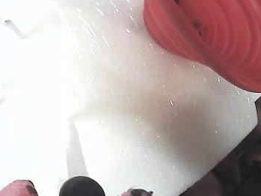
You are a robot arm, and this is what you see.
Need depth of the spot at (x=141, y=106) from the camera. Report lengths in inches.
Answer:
6.4 inches
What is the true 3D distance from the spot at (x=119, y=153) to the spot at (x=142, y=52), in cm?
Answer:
6.6 centimeters
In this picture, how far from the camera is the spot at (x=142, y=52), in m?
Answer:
0.172 meters
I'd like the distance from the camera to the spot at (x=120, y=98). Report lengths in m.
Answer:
0.161 meters
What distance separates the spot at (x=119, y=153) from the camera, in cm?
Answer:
15.1 centimeters
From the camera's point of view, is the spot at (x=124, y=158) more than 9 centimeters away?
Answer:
Yep
